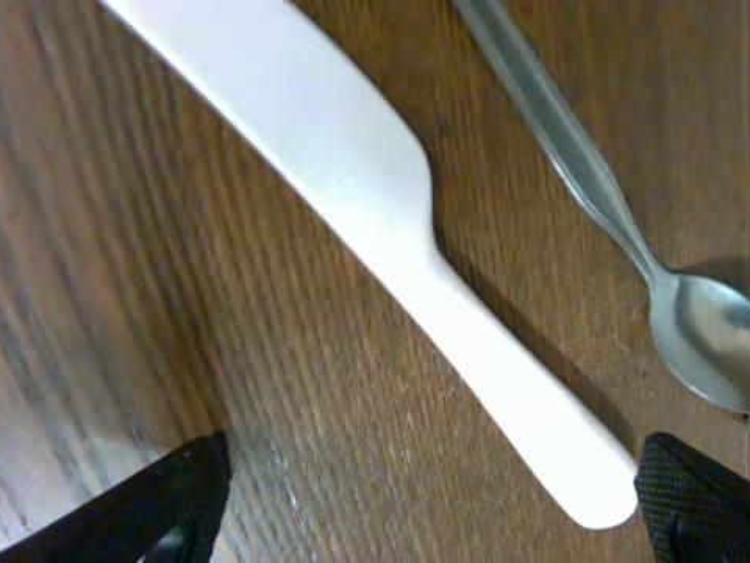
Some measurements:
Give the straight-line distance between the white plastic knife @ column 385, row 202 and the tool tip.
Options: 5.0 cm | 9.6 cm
5.0 cm
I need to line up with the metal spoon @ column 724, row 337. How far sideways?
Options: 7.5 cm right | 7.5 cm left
7.5 cm right
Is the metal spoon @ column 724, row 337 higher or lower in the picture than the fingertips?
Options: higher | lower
higher
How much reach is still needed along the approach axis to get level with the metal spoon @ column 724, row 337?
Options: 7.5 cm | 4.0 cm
4.0 cm
